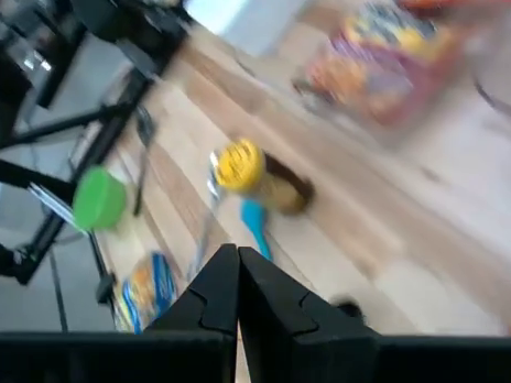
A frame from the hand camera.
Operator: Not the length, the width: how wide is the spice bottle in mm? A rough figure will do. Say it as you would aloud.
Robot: forty-five millimetres
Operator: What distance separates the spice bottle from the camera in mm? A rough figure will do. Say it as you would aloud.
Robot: three hundred thirteen millimetres
